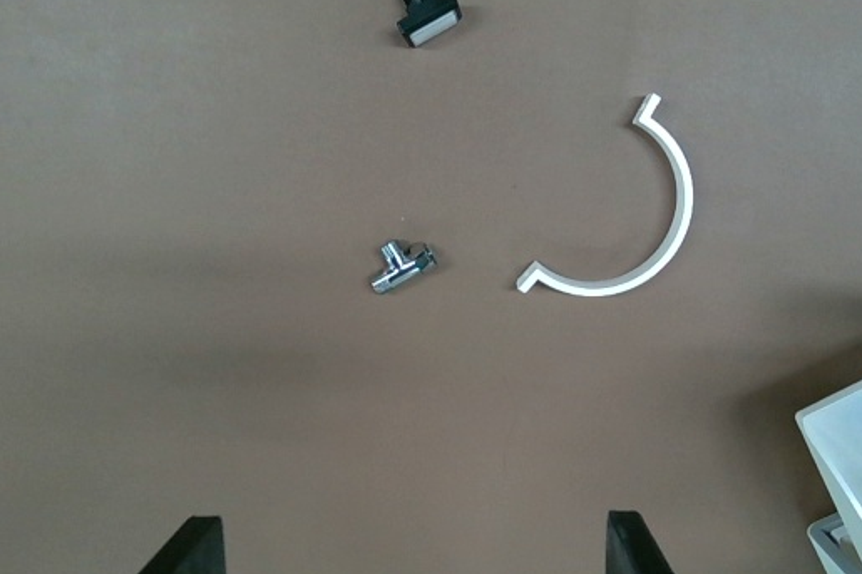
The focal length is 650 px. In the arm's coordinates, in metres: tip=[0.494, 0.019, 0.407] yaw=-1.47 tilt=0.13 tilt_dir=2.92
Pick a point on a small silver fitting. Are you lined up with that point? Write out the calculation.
Small silver fitting: pixel (412, 260)
Spot straight below the gripper: (467, 255)
Offset right in the picture ≈ -0.046 m
Offset up in the picture ≈ 0.001 m
Picture right, in the arm's axes = (cos(yaw), sin(yaw)) = (cos(-1.47), sin(-1.47)) = (0.101, -0.995)
Picture up, in the arm's axes = (-sin(yaw), cos(yaw)) = (0.995, 0.101)
Move = offset right · picture right + offset up · picture up = -0.046 · (0.101, -0.995) + 0.001 · (0.995, 0.101) = (-0.004, 0.046) m
Goal = tip + move = (0.494, 0.019) + (-0.004, 0.046) = (0.490, 0.065) m
Distance to move = √((-0.004)² + 0.046²) = 0.046 m
Lined up (within 0.02 m)? 0.046 ≥ 0.02, so no
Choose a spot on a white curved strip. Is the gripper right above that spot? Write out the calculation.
White curved strip: pixel (534, 275)
Spot straight below the gripper: (467, 255)
Offset right in the picture ≈ 0.057 m
Offset up in the picture ≈ -0.014 m
Picture right, in the arm's axes = (cos(yaw), sin(yaw)) = (cos(-1.47), sin(-1.47)) = (0.101, -0.995)
Picture up, in the arm's axes = (-sin(yaw), cos(yaw)) = (0.995, 0.101)
Move = offset right · picture right + offset up · picture up = 0.057 · (0.101, -0.995) + (-0.014) · (0.995, 0.101) = (-0.008, -0.058) m
Goal = tip + move = (0.494, 0.019) + (-0.008, -0.058) = (0.486, -0.039) m
Distance to move = √((-0.008)² + (-0.058)²) = 0.059 m
Lined up (within 0.02 m)? 0.059 ≥ 0.02, so no
